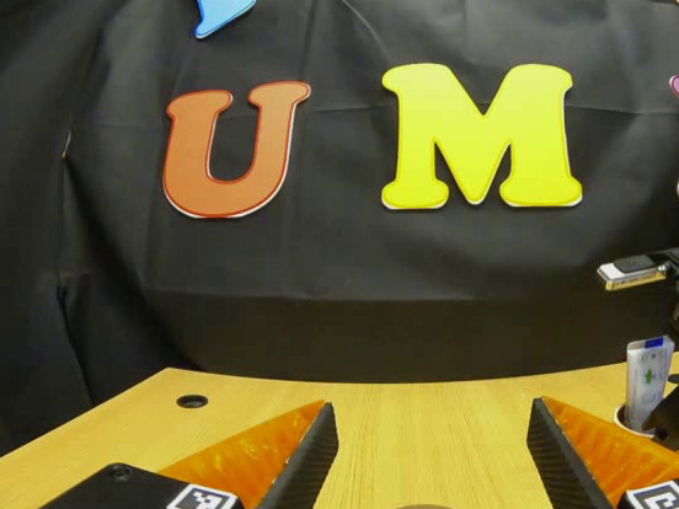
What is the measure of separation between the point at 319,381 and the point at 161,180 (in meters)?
0.497

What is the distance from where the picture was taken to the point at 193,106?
0.666m

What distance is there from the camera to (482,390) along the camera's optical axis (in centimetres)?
59.3

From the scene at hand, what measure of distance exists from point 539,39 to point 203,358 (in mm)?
940

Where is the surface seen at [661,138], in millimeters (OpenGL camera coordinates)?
(595, 258, -530)

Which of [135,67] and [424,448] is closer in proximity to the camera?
[424,448]

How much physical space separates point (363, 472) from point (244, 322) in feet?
1.198

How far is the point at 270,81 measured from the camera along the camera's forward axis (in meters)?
0.664

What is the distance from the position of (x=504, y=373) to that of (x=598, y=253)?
0.302 metres

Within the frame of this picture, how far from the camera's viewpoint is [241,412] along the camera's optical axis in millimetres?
534

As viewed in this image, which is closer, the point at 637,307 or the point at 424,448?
the point at 424,448

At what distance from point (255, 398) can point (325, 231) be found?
0.330 metres

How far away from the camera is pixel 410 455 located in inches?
16.20

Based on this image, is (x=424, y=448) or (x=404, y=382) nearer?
(x=424, y=448)

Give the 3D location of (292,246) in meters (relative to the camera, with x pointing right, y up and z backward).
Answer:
(-0.079, 0.014, -0.649)

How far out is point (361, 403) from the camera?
0.575 metres

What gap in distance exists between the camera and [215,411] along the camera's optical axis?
53.2 cm

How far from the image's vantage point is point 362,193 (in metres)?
0.644

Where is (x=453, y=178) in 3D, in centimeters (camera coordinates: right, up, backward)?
(18.6, 14.4, -62.4)

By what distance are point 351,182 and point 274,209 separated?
137 millimetres

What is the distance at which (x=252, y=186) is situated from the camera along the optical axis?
654mm
